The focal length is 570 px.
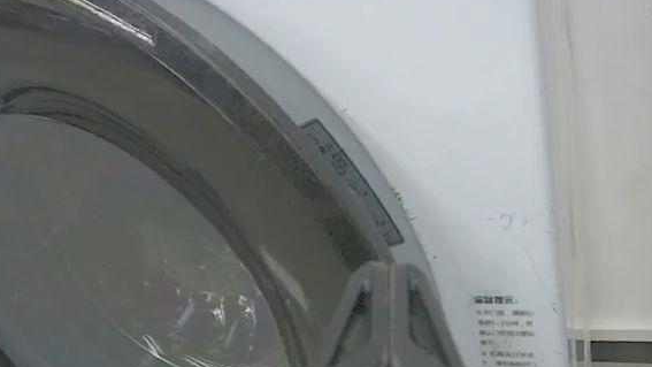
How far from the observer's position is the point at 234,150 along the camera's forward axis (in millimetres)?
255

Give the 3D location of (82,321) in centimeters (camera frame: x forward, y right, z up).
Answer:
(48.1, -20.3, -11.6)

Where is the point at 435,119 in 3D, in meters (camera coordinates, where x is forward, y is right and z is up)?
(0.256, 0.049, 0.029)

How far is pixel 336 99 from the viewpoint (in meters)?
0.27

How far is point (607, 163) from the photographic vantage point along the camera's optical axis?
757 millimetres

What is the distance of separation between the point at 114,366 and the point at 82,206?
6.12 inches

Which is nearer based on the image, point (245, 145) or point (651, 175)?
point (245, 145)

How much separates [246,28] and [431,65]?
90 mm

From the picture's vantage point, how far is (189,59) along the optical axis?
249 mm

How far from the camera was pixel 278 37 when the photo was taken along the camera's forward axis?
0.27 m

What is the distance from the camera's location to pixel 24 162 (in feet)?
1.32

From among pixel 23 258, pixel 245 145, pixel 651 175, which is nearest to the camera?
pixel 245 145

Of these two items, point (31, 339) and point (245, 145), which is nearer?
point (245, 145)

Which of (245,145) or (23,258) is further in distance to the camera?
(23,258)

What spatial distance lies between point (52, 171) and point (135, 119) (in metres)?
0.16

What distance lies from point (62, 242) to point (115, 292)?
55 millimetres

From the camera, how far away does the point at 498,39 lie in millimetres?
232

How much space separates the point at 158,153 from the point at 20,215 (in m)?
0.21

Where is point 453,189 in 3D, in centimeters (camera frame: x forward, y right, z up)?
(26.5, 6.0, -0.2)

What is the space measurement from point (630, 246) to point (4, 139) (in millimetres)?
774

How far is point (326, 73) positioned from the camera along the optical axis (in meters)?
0.27

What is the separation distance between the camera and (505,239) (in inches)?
10.39

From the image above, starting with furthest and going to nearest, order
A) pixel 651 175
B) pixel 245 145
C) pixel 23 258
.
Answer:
pixel 651 175 > pixel 23 258 > pixel 245 145
